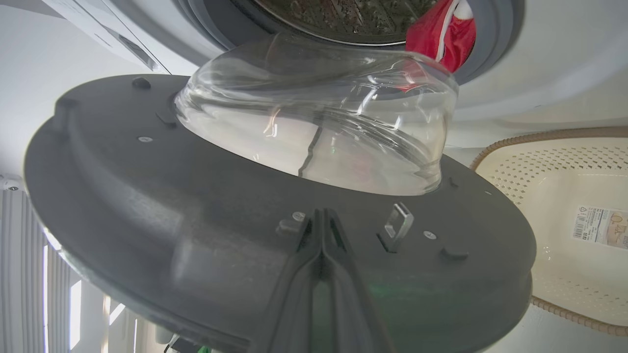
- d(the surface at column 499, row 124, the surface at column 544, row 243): 8.7 inches
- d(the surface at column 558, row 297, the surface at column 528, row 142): 9.1 inches
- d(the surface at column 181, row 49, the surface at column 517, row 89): 17.0 inches
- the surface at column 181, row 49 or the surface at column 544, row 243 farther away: the surface at column 544, row 243
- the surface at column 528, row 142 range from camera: 14.2 inches
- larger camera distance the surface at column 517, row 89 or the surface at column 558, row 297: the surface at column 558, row 297
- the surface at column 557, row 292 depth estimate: 13.1 inches
